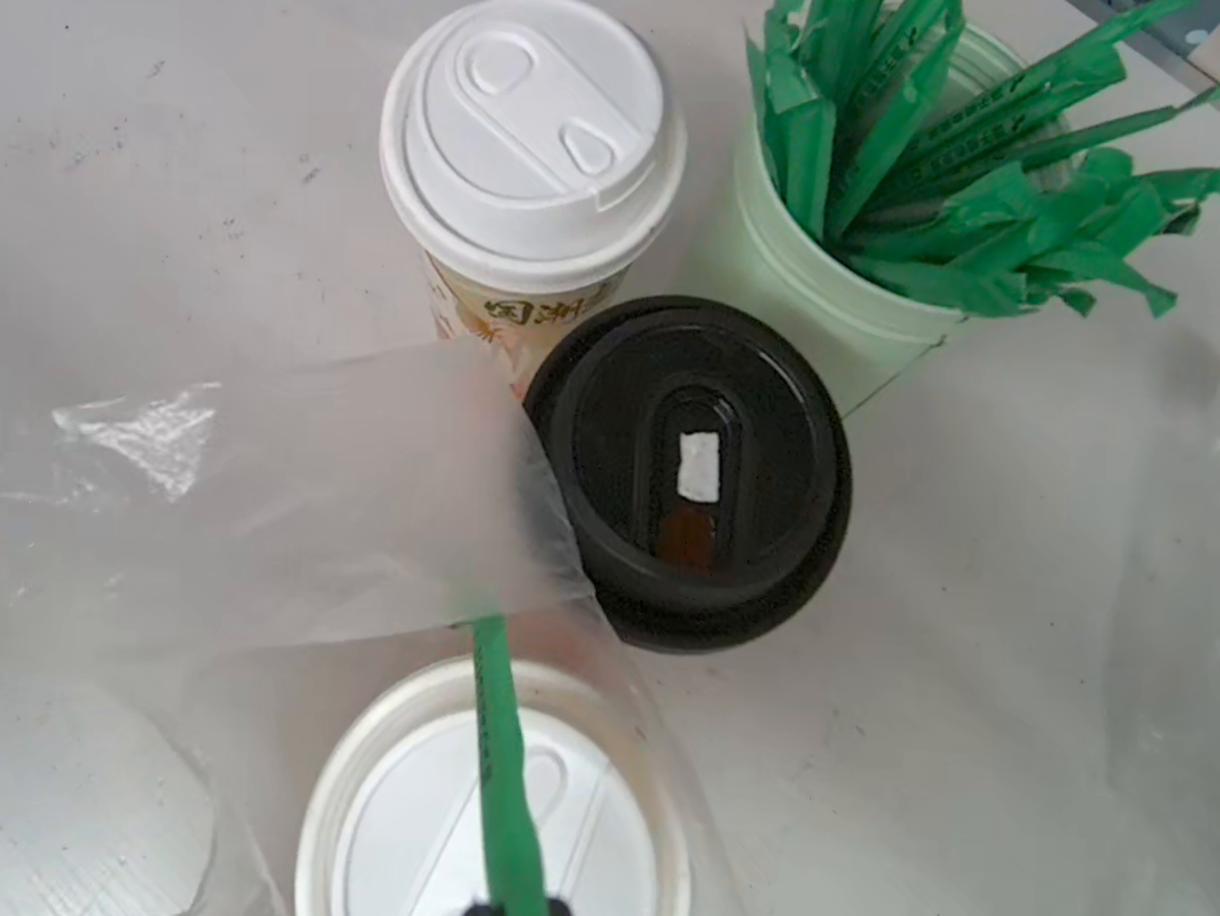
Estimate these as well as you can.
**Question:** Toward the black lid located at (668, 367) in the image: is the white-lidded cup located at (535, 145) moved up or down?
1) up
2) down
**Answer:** 2

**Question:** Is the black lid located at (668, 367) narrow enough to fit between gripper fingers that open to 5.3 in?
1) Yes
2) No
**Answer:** 1

